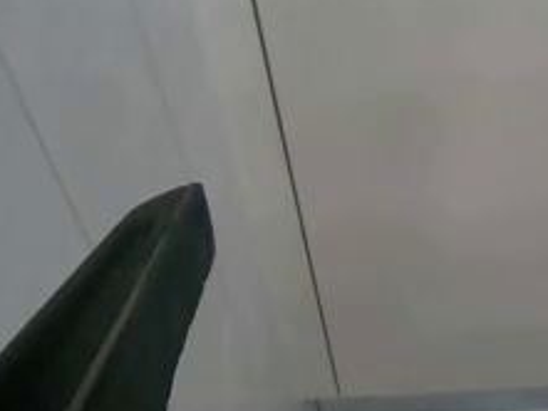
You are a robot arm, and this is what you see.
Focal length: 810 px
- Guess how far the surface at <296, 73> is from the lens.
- 47.9 cm.
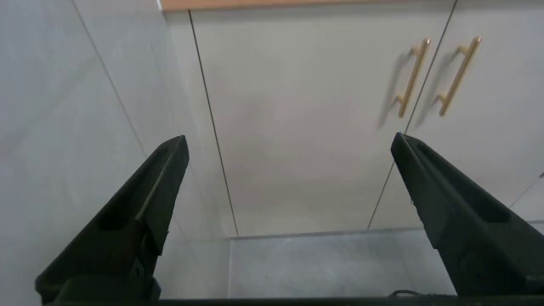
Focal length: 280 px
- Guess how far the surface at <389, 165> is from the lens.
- 62.6 cm.
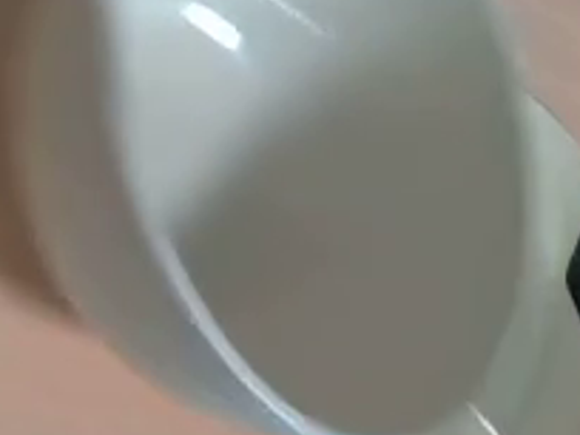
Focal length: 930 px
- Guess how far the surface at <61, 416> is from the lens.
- 19.6 cm.
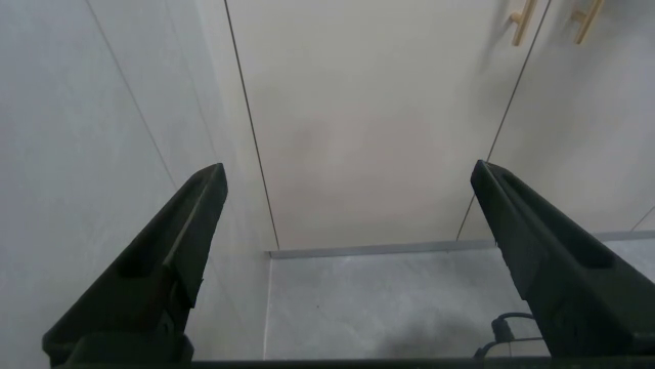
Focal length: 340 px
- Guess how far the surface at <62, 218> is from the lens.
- 16.1 cm.
